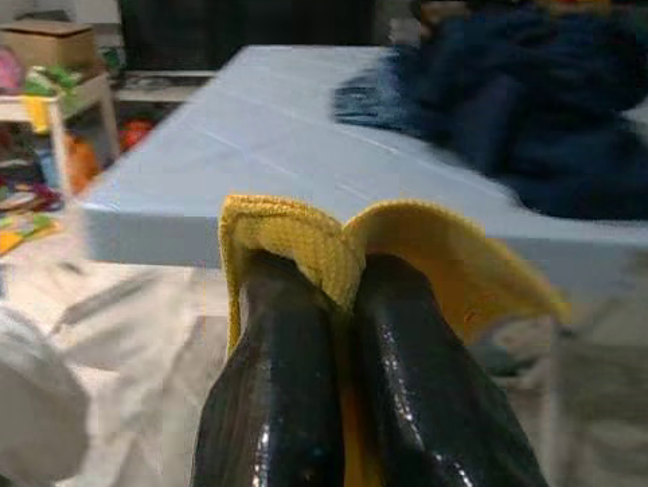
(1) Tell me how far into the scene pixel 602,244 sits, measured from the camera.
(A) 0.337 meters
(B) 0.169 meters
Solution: A
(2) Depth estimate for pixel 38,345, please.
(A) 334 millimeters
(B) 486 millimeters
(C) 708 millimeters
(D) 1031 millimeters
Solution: B
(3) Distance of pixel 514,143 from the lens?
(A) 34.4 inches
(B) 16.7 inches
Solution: B
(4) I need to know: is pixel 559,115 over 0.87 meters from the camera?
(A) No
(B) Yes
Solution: A
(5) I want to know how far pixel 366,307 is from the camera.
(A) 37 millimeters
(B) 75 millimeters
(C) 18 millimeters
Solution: B
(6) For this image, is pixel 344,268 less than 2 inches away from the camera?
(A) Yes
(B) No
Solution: B
